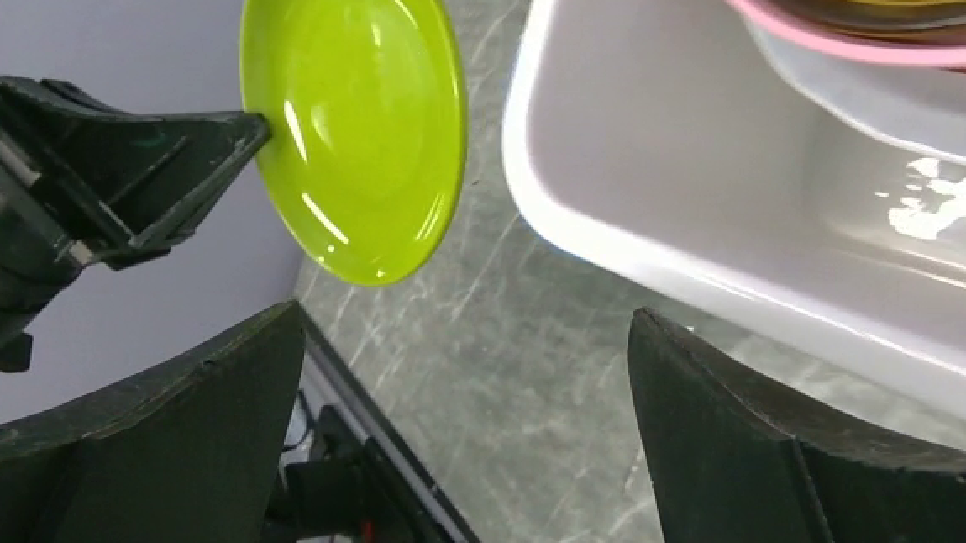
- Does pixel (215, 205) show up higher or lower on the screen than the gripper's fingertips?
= higher
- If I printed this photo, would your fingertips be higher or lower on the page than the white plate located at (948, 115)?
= lower
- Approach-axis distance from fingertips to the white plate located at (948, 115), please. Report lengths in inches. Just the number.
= 1.4
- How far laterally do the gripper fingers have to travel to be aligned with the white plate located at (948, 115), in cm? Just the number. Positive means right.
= 11.1
